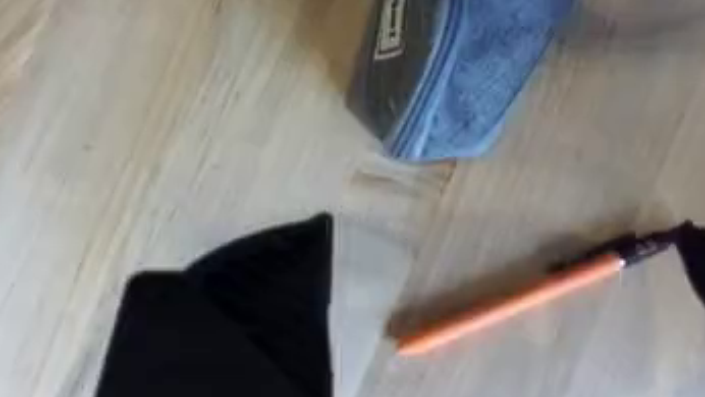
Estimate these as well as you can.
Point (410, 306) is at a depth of 369 mm.
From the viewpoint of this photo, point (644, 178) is 370 mm away.
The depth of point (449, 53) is 308 mm.
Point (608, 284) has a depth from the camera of 365 mm.
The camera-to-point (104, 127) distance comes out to 390 mm.
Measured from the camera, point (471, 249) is 371 mm away.
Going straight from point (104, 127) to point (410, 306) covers 185 mm.
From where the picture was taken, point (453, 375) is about 364 mm away.
